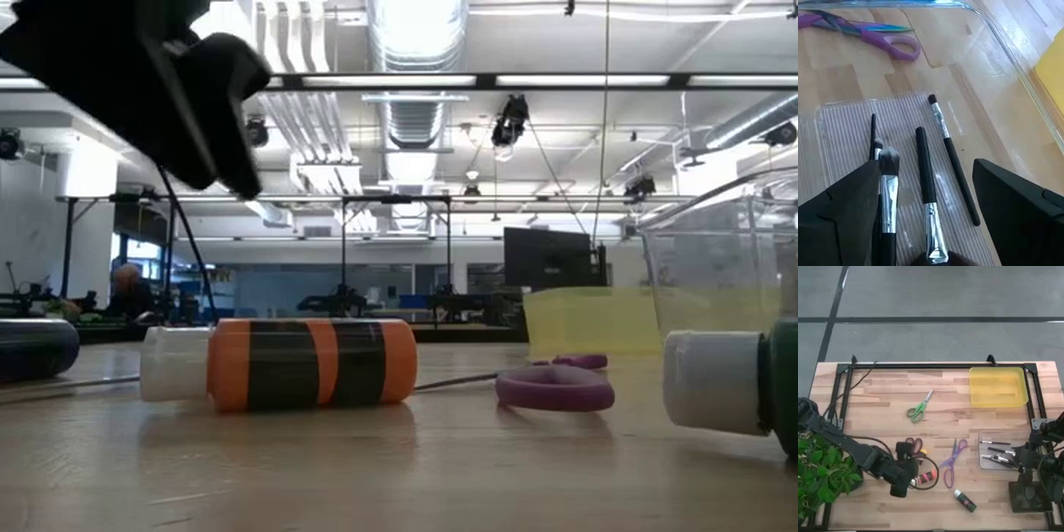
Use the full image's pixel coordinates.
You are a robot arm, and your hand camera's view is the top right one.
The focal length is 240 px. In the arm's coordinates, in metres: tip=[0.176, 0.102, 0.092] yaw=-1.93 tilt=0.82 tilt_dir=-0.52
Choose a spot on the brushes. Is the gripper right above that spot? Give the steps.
Brushes: pixel (925, 177)
Spot straight below the gripper: (900, 207)
Error right in the image: about 0.021 m
Error up in the image: about 0.026 m
Image right, in the arm's axes = (cos(yaw), sin(yaw)) = (cos(-1.93), sin(-1.93)) = (-0.352, -0.936)
Image up, in the arm's axes = (-sin(yaw), cos(yaw)) = (0.936, -0.352)
Move = error right * image right + error up * image up = 0.021 * (-0.352, -0.936) + 0.026 * (0.936, -0.352) = (0.017, -0.029) m
Target = tip + move = (0.176, 0.102) + (0.017, -0.029) = (0.193, 0.073) m
Length of the move = sqrt(0.017^2 + (-0.029)^2) = 0.034 m
Lined up (within 0.02 m)? 0.034 >= 0.02, so no
